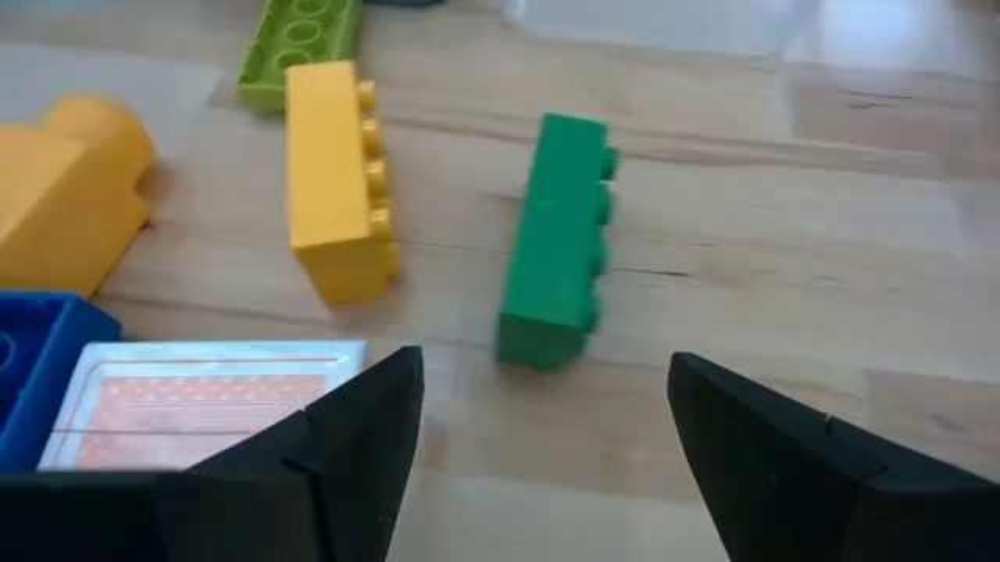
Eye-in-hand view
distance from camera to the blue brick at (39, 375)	4 inches
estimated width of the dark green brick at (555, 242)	1 inch
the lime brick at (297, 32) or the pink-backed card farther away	The lime brick
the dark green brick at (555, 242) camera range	5 inches
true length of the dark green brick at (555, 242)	3 inches
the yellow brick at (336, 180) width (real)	1 inch
